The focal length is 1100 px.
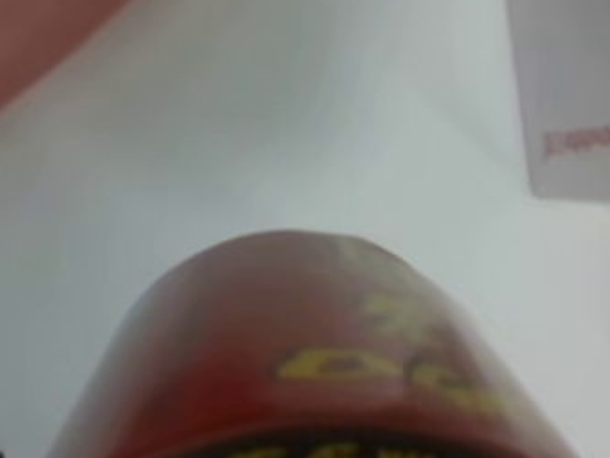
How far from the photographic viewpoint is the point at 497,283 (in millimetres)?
291

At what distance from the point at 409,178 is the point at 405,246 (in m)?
0.02

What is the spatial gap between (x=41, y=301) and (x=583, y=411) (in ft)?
0.48

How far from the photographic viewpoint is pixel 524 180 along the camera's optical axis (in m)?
0.29

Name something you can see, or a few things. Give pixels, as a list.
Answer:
- can (323, 422)

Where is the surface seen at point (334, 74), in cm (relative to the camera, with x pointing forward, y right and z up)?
(28.5, 0.7, 4.0)

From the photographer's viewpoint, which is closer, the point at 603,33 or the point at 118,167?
the point at 603,33

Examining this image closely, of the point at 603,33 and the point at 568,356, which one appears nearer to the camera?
the point at 603,33

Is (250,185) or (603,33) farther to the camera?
(250,185)

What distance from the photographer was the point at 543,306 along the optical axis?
292mm

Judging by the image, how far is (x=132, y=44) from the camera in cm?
28.1

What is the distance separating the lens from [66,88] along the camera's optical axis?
28.0cm

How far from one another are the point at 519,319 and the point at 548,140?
5.0cm

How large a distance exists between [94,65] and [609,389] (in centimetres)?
15.9

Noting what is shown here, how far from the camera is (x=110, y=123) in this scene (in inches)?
11.10

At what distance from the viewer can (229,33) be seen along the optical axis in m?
0.28

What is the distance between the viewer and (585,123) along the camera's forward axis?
249 millimetres

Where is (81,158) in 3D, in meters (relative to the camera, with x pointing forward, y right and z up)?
(0.282, -0.057, 0.018)
